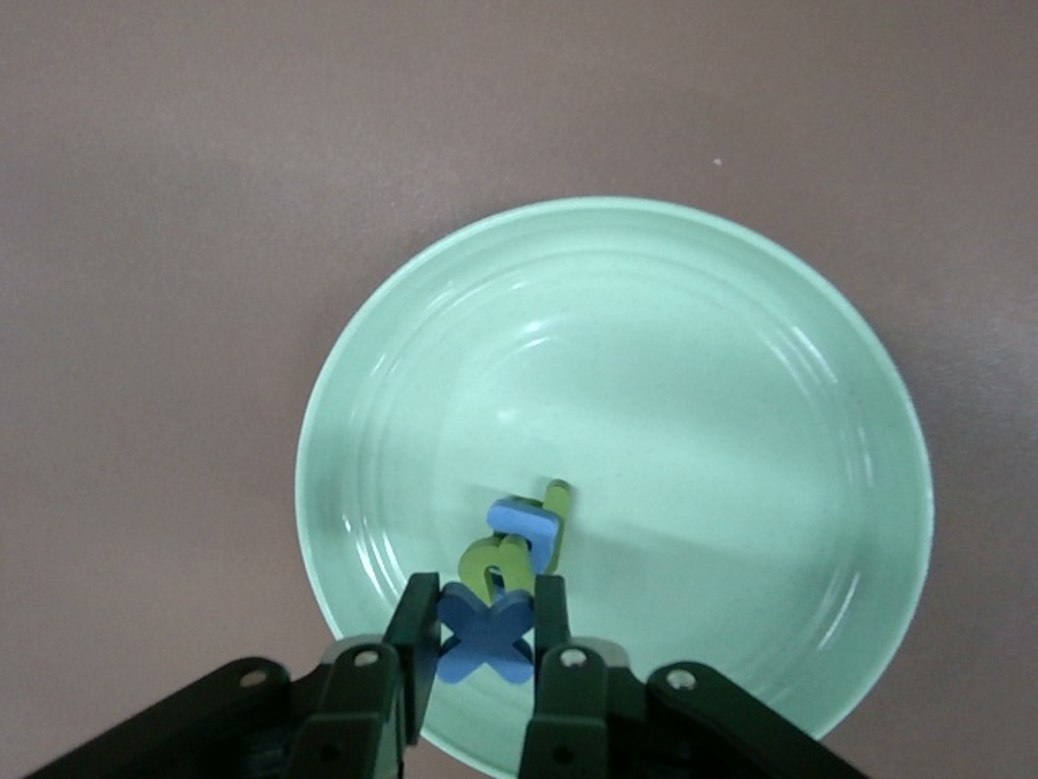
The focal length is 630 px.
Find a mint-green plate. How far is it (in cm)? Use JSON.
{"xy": [639, 352], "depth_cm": 20.8}
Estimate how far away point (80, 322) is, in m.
0.243
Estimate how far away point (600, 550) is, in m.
0.221
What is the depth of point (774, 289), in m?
0.188
